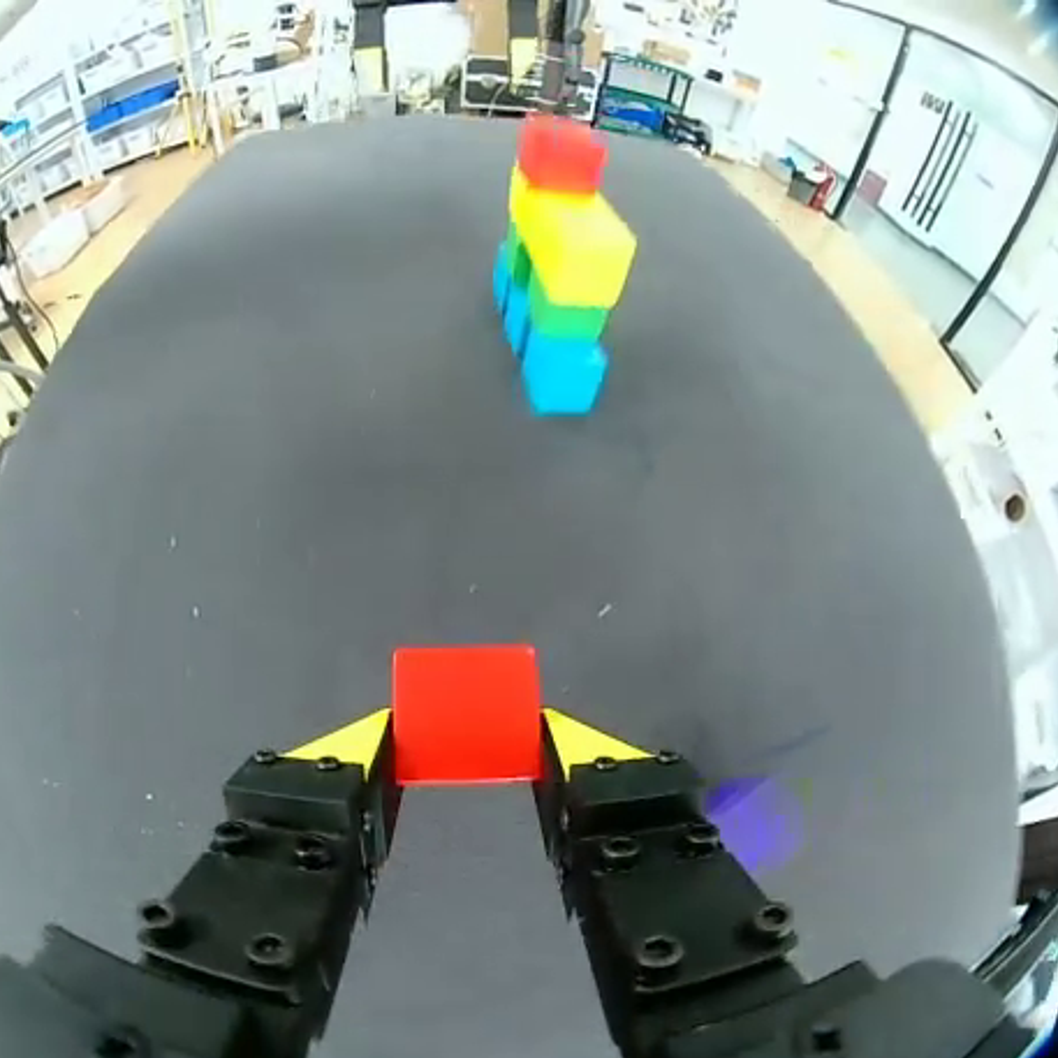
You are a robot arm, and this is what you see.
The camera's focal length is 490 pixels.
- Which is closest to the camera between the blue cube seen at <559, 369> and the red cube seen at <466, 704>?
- The red cube is in front.
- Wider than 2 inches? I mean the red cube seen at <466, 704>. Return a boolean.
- false
